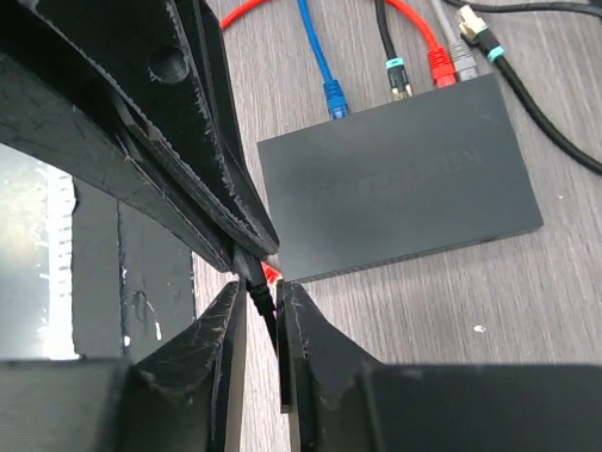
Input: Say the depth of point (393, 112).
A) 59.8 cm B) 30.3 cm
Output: B) 30.3 cm
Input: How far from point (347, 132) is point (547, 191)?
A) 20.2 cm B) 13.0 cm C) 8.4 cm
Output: B) 13.0 cm
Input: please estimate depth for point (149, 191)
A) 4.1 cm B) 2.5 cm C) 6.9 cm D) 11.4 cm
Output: D) 11.4 cm
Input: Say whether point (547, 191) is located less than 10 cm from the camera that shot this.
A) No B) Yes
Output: A) No
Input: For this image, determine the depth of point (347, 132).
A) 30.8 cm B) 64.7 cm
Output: A) 30.8 cm
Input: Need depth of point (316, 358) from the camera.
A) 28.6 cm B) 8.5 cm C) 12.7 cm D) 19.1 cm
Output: B) 8.5 cm
